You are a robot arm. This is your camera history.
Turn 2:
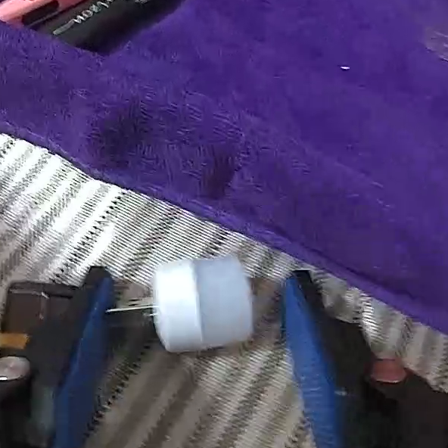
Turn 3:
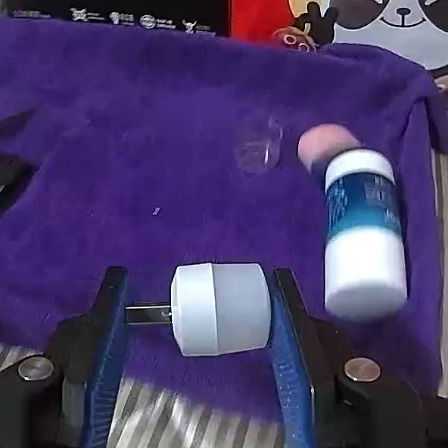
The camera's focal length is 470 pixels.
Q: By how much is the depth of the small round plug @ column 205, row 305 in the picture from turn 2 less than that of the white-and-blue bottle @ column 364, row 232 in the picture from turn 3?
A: 8.3 cm
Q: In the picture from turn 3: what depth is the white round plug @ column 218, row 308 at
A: 10.2 cm
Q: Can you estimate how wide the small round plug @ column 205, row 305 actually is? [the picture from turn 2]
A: 2.5 cm
